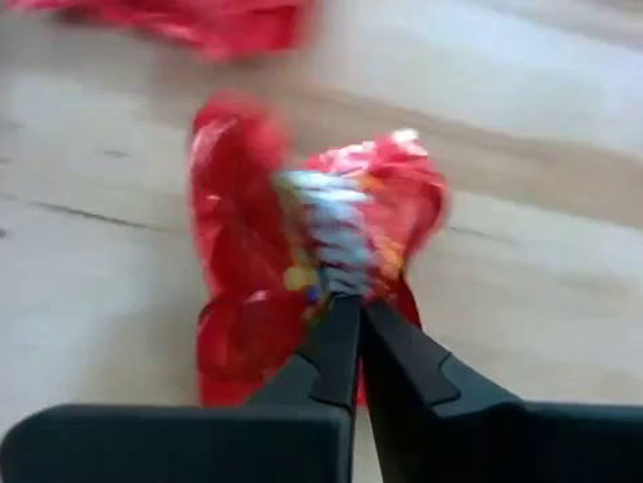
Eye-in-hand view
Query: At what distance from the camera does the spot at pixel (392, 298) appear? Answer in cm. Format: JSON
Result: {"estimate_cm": 10.4}
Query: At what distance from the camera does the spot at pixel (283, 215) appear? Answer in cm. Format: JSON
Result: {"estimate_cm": 10.7}
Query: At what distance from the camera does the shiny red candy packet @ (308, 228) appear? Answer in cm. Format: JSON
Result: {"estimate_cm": 10.5}
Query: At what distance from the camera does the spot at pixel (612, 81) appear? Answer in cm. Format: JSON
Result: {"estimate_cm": 13.8}
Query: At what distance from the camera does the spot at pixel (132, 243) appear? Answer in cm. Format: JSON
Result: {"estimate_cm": 11.7}
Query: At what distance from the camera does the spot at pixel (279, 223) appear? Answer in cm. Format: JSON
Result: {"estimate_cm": 10.7}
